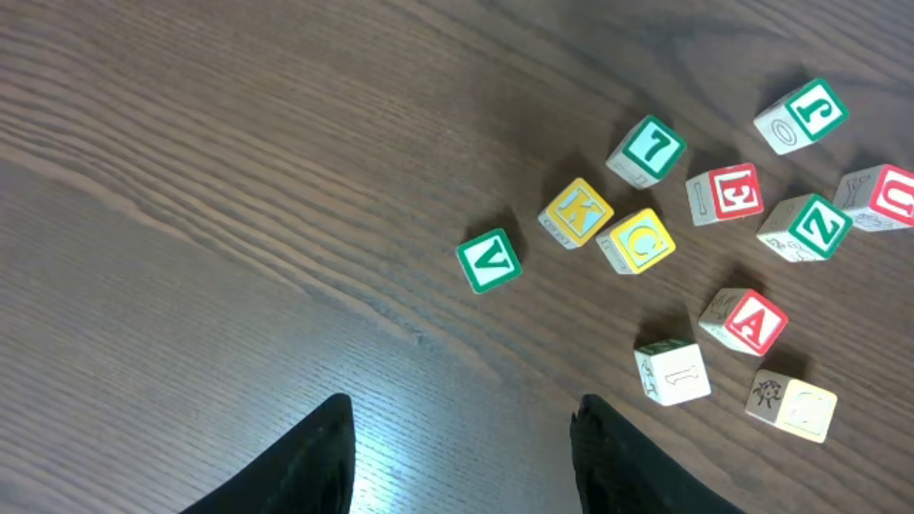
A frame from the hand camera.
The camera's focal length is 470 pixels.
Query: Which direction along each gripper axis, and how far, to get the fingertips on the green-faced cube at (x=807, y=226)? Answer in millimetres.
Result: Right: 206 millimetres; down: 31 millimetres; forward: 182 millimetres
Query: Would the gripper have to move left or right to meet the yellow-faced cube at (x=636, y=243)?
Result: Right
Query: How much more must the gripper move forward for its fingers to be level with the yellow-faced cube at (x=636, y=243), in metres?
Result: 0.176 metres
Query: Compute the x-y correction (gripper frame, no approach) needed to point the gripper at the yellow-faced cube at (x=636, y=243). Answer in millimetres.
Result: Right: 103 millimetres; down: 39 millimetres
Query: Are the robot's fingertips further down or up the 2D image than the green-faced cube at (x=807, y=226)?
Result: Down
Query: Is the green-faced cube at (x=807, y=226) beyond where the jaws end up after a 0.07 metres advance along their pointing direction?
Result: Yes
